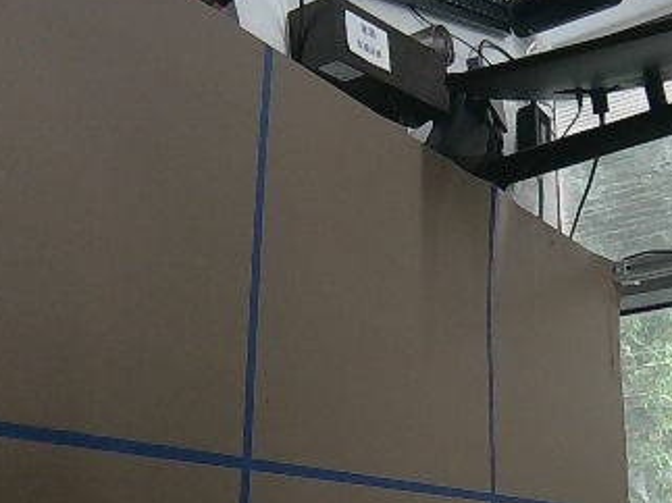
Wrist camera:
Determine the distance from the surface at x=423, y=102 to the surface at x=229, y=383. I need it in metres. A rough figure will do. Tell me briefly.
I get 0.5 m.

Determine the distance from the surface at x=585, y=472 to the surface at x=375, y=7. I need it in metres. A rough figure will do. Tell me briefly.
I get 0.7 m.

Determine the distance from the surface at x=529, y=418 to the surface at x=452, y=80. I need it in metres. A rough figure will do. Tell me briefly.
I get 0.5 m.

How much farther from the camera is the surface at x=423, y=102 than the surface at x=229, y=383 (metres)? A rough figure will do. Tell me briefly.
That's about 0.4 m.

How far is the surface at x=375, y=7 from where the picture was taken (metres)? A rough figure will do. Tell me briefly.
1.3 m from the camera.

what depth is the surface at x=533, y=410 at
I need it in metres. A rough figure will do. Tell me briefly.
Estimated at 1.2 m.

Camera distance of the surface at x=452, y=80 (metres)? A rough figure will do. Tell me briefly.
About 1.3 m from the camera.

